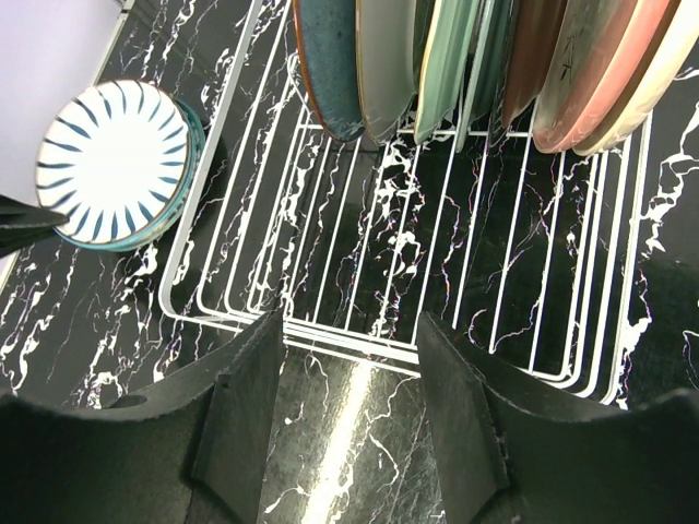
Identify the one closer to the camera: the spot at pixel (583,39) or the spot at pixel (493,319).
the spot at pixel (583,39)
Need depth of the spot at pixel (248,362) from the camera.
10.2 cm
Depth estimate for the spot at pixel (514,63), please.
22.0 cm
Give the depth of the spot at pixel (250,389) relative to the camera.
10.5 cm
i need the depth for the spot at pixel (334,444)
36.6 cm
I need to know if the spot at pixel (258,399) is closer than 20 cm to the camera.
yes
